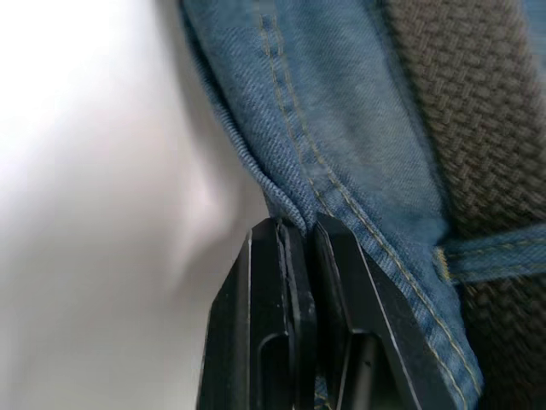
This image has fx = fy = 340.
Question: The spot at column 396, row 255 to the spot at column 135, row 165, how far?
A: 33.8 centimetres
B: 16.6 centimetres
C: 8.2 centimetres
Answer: C

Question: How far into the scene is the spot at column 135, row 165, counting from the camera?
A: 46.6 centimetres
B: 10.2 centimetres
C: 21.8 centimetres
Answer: B

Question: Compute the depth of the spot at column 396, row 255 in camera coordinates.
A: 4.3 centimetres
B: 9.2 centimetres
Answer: B

